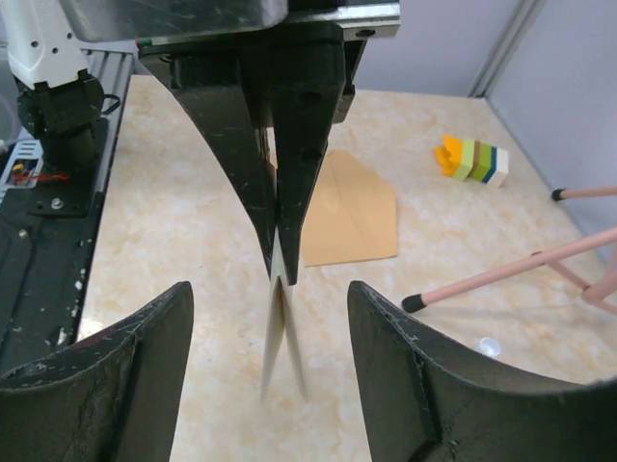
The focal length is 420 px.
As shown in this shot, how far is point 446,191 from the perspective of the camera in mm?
676

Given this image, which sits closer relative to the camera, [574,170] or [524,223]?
[524,223]

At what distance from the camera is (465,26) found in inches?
32.74

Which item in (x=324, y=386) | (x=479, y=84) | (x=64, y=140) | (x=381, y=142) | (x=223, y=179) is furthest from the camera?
(x=479, y=84)

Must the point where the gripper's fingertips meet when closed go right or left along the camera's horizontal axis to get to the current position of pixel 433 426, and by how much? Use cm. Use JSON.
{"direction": "right", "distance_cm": 3.4}

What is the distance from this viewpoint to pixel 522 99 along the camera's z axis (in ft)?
2.726

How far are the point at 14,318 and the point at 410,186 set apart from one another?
0.552 m

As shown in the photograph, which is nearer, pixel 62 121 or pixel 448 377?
pixel 448 377

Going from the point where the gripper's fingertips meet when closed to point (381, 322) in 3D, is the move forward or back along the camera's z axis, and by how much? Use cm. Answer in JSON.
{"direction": "back", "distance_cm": 4.4}

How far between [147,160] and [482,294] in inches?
19.47

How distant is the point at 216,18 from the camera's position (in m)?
0.082

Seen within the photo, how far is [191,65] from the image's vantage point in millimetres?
119

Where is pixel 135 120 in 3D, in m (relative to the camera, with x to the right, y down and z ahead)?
(-0.273, -0.174, 0.640)

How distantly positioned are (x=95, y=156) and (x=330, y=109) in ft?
1.715

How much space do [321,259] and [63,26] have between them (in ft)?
1.257

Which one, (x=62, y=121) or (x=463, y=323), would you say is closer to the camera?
(x=62, y=121)

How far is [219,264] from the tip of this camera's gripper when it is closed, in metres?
0.367

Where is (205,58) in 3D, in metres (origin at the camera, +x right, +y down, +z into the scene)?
(-0.030, -0.050, 0.119)

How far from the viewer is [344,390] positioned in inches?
17.05

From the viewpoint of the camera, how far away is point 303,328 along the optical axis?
0.469 meters

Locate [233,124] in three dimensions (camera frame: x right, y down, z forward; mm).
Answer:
(-25, -35, 136)

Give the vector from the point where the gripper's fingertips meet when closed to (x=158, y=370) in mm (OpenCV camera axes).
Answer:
(-23, 12, -49)

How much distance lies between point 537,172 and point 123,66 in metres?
0.759

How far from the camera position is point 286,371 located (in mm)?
433

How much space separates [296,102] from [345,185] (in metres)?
0.512

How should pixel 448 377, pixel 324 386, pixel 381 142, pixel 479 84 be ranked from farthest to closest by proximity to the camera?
1. pixel 479 84
2. pixel 381 142
3. pixel 324 386
4. pixel 448 377

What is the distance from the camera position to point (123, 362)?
0.255 ft
